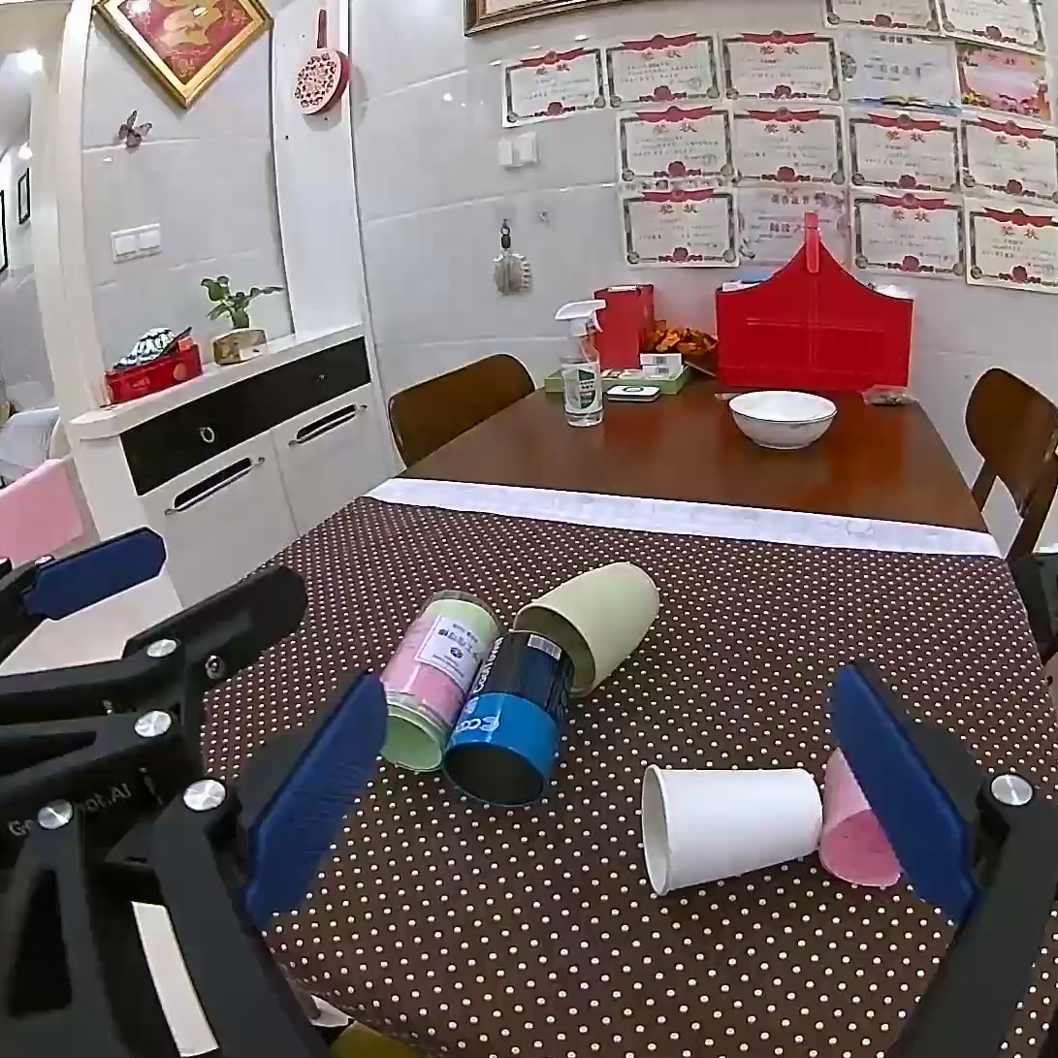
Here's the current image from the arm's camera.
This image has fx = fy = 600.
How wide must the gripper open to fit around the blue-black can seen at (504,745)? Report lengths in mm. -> 61 mm
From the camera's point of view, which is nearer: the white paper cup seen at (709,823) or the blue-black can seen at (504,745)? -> Looks like the white paper cup.
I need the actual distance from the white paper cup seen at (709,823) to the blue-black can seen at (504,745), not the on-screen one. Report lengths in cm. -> About 12.2 cm.
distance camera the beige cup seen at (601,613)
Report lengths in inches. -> Depth: 16.4 in.
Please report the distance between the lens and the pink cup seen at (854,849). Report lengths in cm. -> The camera is 25.8 cm from the pink cup seen at (854,849).
